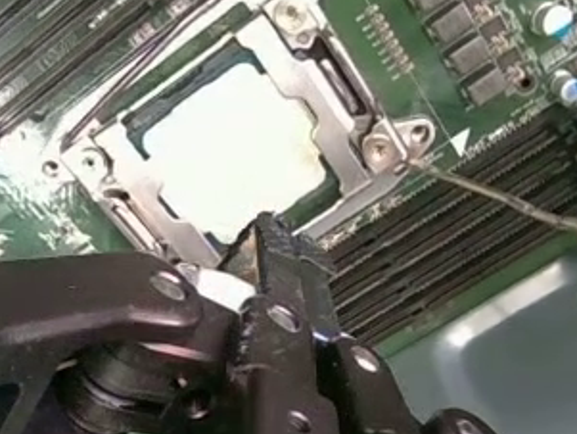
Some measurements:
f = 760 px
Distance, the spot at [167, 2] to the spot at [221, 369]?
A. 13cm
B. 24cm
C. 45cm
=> A. 13cm
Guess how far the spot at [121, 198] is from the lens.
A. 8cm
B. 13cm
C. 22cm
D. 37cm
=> C. 22cm
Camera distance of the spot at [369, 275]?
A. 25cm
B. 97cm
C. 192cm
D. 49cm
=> A. 25cm
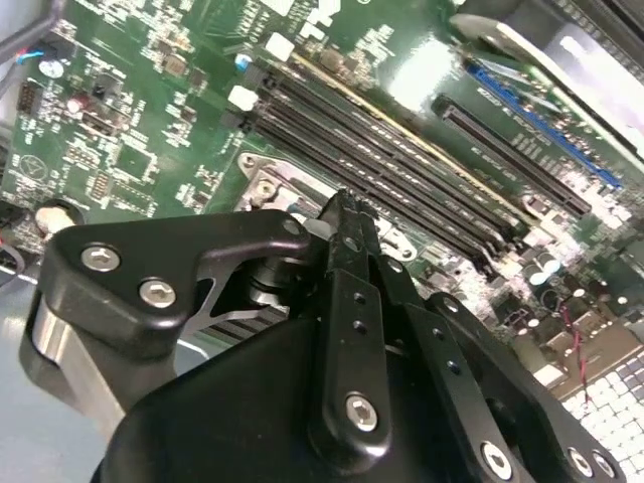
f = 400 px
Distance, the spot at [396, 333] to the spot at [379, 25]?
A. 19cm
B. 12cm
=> B. 12cm
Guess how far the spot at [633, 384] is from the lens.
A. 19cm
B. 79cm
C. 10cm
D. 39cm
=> A. 19cm
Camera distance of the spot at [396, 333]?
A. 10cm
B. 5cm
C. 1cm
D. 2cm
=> A. 10cm
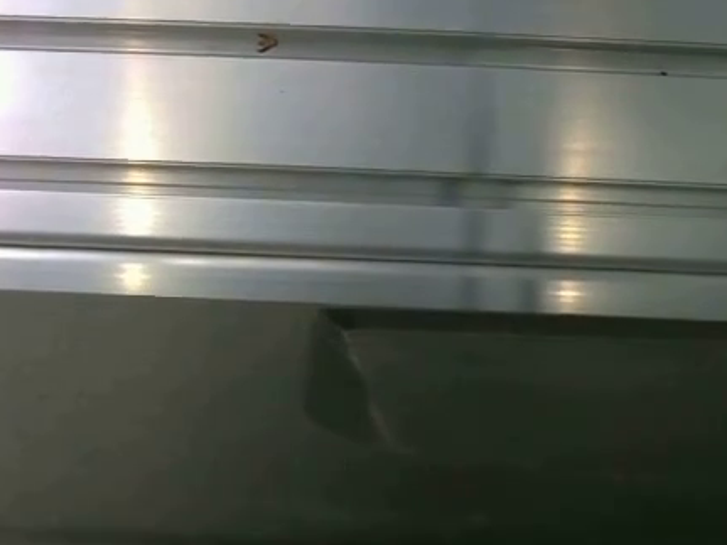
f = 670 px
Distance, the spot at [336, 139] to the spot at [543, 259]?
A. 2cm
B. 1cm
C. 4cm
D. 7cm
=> D. 7cm
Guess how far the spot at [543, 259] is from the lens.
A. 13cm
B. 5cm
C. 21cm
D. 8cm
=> C. 21cm
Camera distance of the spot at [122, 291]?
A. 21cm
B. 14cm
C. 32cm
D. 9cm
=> A. 21cm
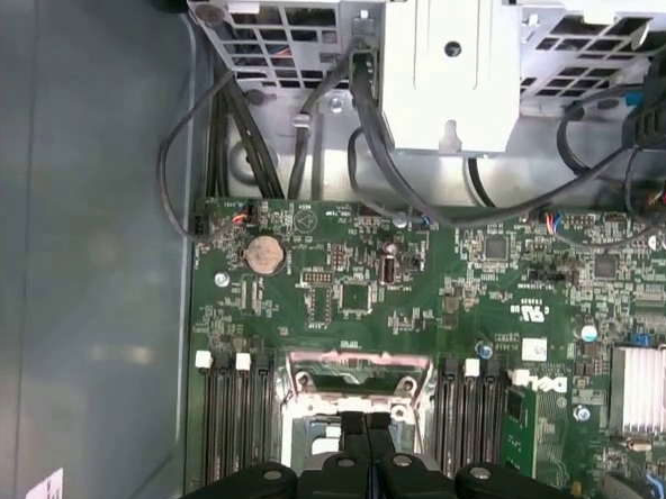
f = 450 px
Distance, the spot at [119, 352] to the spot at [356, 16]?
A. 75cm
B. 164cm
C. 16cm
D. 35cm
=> C. 16cm
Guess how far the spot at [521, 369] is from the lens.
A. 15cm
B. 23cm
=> B. 23cm
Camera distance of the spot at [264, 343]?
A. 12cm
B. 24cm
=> B. 24cm
